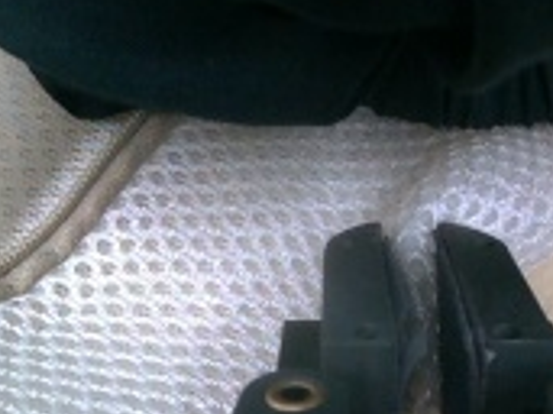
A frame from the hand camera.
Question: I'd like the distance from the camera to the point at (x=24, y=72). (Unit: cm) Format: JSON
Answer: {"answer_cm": 13.8}

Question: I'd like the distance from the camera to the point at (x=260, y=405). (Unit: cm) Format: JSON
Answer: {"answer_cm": 6.6}

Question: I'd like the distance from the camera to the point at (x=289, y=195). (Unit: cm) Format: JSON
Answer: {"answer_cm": 10.5}

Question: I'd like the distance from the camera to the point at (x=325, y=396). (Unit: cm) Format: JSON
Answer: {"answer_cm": 6.6}

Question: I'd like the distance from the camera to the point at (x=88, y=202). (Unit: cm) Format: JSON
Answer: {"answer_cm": 10.5}

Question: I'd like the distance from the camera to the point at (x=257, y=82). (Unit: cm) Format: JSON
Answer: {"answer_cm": 10.8}

